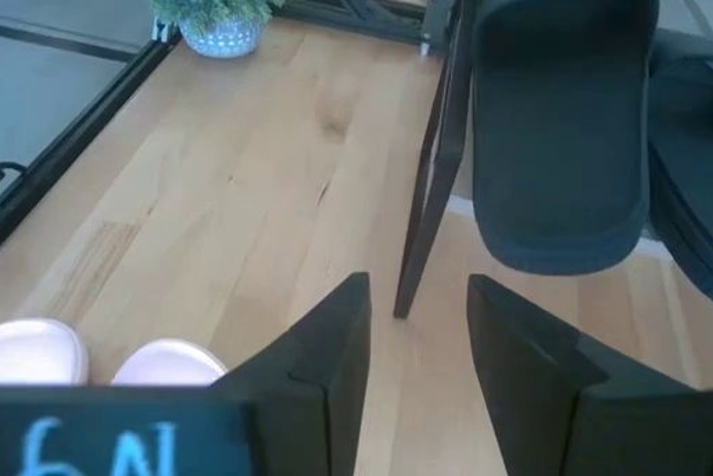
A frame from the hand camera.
Relative to the jaws, the side-to-side position of the pale pink slide @ (28,351) is 22.9 centimetres to the left.
Seen from the wrist camera, the black slide @ (565,31) is offset from the fingertips by 9.0 centimetres to the right.
The pale pink slide @ (28,351) lies at roughly 27.6 centimetres from the camera.
To point right at the black slide @ (565,31), the image-frame shift for the gripper is up.
Projected onto the approach axis, the distance from the fingertips to the black slide @ (565,31) comes to 17.2 centimetres.
In the end effector frame, the vertical misalignment between the approach axis and the pale pink slide @ (28,351) is 11.3 centimetres down.
